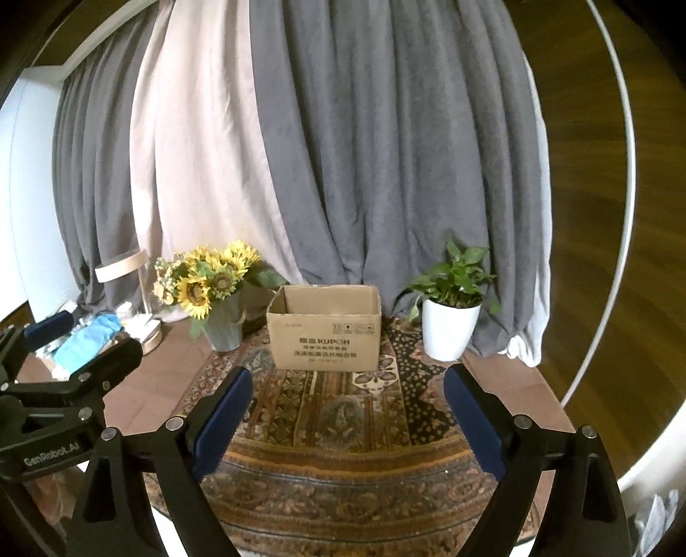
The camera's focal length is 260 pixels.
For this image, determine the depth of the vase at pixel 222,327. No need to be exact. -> Its depth is about 23 inches.
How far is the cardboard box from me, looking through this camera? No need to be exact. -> It's about 20 inches away.
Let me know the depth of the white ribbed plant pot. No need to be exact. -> 21 inches, roughly.
